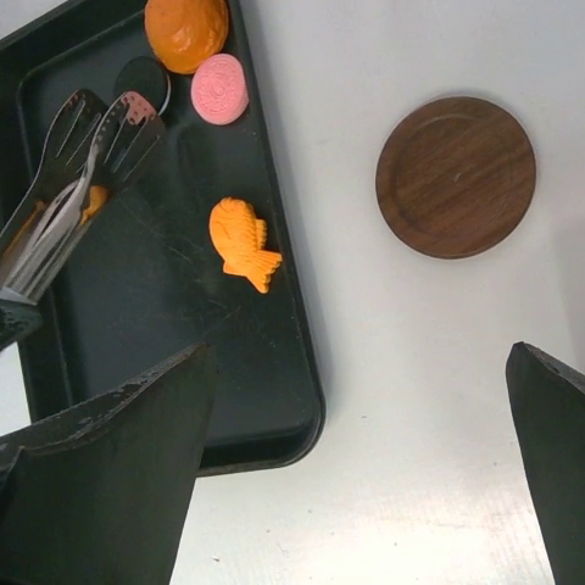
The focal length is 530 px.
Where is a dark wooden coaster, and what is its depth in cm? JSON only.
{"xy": [455, 176], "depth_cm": 29.0}
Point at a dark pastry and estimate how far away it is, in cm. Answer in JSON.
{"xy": [143, 79], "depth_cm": 36.6}
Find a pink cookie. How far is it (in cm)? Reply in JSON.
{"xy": [219, 89], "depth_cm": 34.0}
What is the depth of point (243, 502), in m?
0.35
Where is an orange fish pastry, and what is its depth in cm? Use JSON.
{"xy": [244, 241], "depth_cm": 32.8}
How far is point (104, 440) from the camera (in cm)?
8.4
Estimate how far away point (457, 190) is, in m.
0.29
